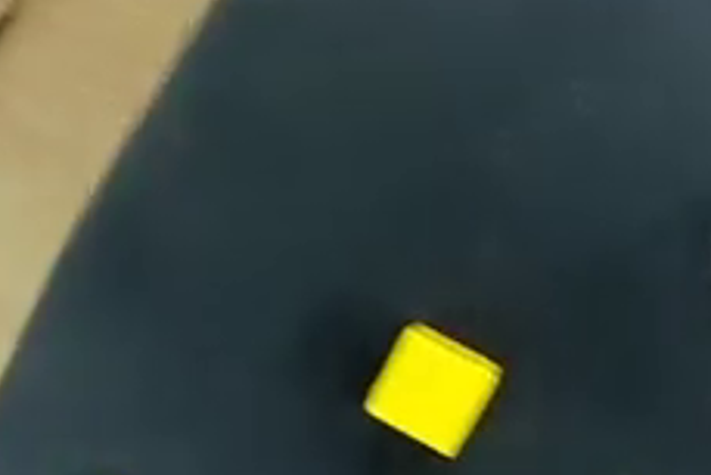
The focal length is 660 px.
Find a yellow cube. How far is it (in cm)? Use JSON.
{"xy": [433, 392], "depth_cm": 21.3}
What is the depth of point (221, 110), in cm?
25.2
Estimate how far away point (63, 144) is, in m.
1.15
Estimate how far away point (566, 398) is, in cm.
21.9
